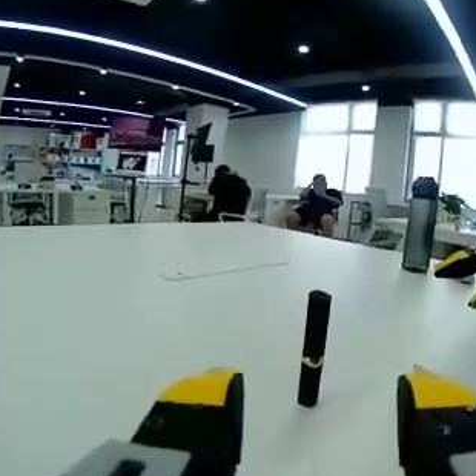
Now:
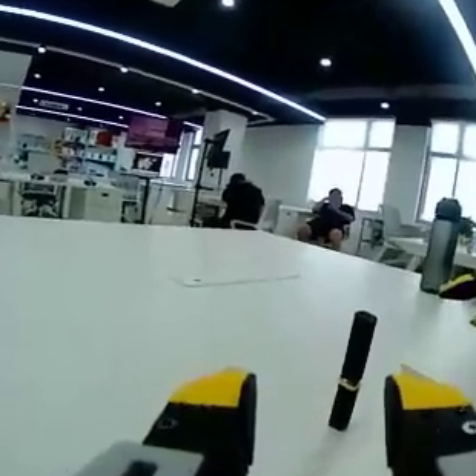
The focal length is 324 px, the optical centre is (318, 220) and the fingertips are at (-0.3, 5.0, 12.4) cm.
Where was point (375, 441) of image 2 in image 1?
[355, 425]
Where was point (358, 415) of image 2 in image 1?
[326, 391]
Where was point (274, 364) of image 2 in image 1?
[261, 351]
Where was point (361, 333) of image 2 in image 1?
[321, 313]
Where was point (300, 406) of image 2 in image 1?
[285, 390]
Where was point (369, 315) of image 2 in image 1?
[323, 294]
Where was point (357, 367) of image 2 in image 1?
[321, 346]
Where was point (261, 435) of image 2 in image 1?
[247, 431]
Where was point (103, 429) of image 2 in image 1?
[93, 425]
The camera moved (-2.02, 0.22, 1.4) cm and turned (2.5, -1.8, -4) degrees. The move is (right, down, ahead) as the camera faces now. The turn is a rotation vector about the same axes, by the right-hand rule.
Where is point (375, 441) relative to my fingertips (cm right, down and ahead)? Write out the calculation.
In image 1: (355, 425)
Lens distortion: too large to triangulate
Depth by eye ~ 21.0 cm
Right of the camera ~ 4.5 cm
Down from the camera ~ 17.4 cm
From the fingertips = (right, down, depth) - fingertips = (4.5, 17.4, 21.0) - (-0.3, 5.0, 12.4) = (4.8, 12.4, 8.6) cm
Between the fingers? no
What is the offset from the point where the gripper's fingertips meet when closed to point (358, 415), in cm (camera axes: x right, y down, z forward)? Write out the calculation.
In image 1: (326, 391)
Lens distortion: too large to triangulate
Depth by eye ~ 24.6 cm
Right of the camera ~ 3.5 cm
Down from the camera ~ 17.1 cm
From the fingertips = (right, down, depth) - fingertips = (3.5, 17.1, 24.6) - (-0.3, 5.0, 12.4) = (3.8, 12.1, 12.2) cm
Between the fingers? no
